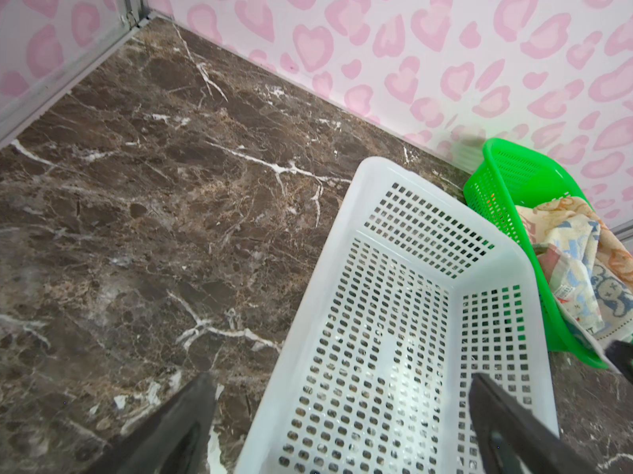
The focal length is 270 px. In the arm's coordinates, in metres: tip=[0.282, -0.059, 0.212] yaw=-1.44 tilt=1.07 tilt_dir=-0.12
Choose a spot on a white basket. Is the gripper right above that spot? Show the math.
White basket: at (379, 172)
Spot straight below the gripper: (268, 402)
Offset right in the image ~ 0.101 m
Offset up in the image ~ 0.225 m
Image right, in the arm's axes = (cos(yaw), sin(yaw)) = (cos(-1.44), sin(-1.44)) = (0.130, -0.991)
Image up, in the arm's axes = (-sin(yaw), cos(yaw)) = (0.991, 0.130)
Move = offset right * image right + offset up * image up = 0.101 * (0.130, -0.991) + 0.225 * (0.991, 0.130) = (0.236, -0.071) m
Goal = tip + move = (0.282, -0.059) + (0.236, -0.071) = (0.518, -0.130) m
Length of the move = sqrt(0.236**2 + (-0.071)**2) = 0.246 m
Lined up (within 0.02 m)? 0.246 >= 0.02, so no
